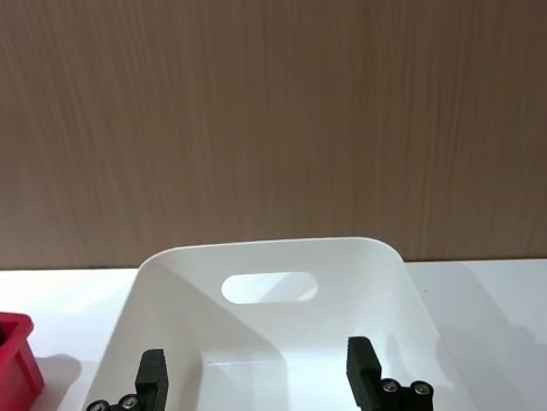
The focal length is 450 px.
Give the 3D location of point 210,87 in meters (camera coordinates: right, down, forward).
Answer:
(-0.061, -0.113, 0.427)

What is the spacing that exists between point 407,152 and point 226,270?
0.736 ft

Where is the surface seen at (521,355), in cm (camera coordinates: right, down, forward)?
(21.4, 12.9, 39.0)

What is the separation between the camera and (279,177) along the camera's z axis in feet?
1.547

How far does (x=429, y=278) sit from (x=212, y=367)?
255 millimetres

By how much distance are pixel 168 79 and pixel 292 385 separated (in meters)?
0.301

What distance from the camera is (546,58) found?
40.6cm

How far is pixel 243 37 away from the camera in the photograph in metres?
0.405

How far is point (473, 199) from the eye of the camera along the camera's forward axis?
1.559 ft

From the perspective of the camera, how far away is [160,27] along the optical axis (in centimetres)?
40.3

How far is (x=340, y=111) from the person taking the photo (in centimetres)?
43.5

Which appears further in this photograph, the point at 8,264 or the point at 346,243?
the point at 8,264

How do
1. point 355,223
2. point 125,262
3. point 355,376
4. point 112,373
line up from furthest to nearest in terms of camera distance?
point 125,262 > point 355,223 > point 112,373 > point 355,376

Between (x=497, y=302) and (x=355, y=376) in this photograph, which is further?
(x=497, y=302)

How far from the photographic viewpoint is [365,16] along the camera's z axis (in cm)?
39.4

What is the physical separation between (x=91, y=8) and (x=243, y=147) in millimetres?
189

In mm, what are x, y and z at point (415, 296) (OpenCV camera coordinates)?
(91, 59, 290)

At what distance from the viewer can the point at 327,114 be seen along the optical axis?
1.434 ft

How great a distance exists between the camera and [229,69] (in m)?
0.419

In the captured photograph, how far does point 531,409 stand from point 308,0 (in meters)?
0.375

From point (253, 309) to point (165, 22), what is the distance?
0.882ft

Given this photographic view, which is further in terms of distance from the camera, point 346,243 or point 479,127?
point 479,127

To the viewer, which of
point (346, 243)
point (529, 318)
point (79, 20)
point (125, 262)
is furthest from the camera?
point (125, 262)
